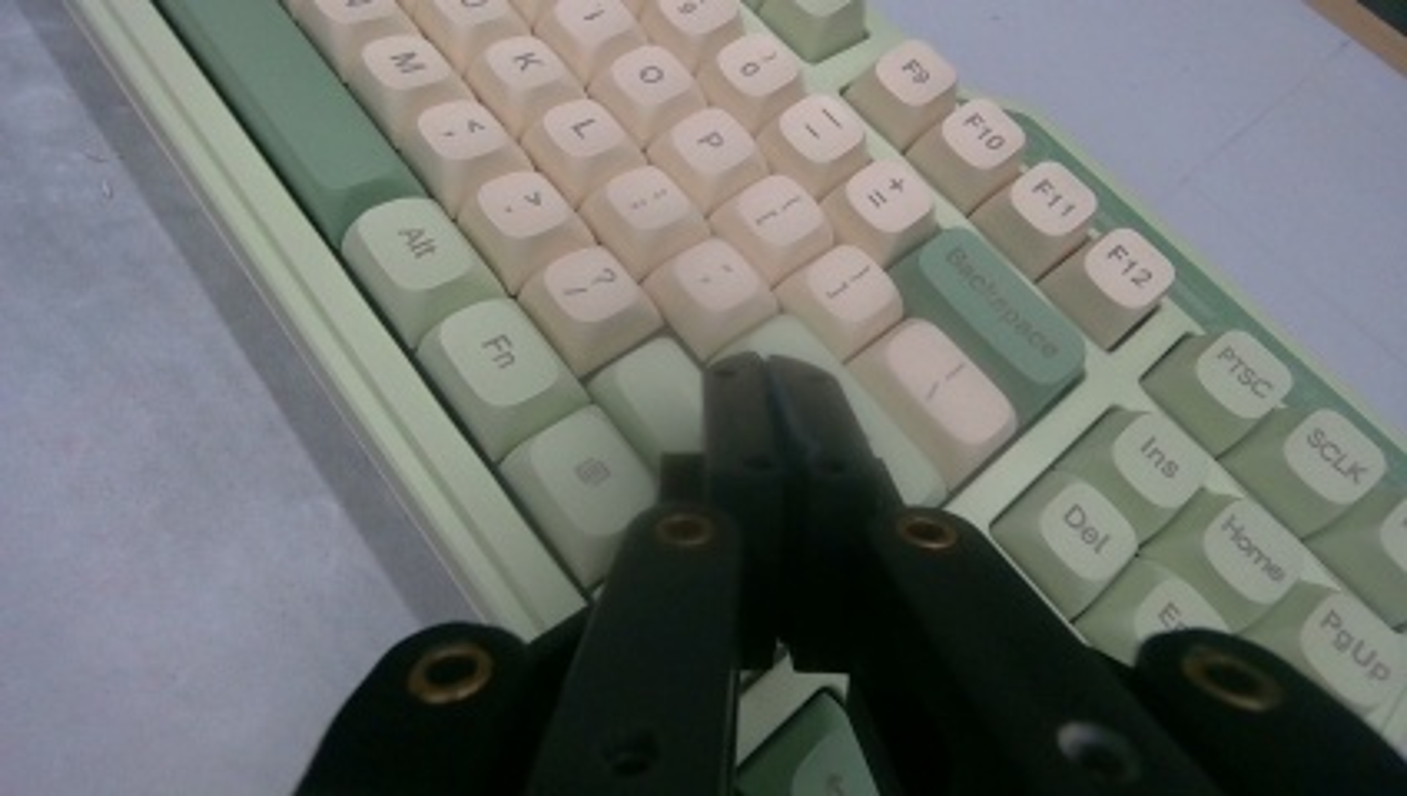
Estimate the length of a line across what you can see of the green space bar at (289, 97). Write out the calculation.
Real size ≈ 1.7 cm
Edge pixels: (248, 129), (328, 69)
Size in pixels = √((328 - 248)² + (129 - 69)²) = 100 px
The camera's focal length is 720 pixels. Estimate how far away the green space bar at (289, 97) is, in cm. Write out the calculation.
Depth = focal length × real size / size in pixels = 720 × 1.7 / 100 = 12.2 cm
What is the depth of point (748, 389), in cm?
9.1
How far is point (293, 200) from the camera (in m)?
0.123
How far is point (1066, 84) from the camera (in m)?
0.226
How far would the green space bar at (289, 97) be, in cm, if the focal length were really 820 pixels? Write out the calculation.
Depth = focal length × real size / size in pixels = 820 × 1.7 / 100 = 13.9 cm
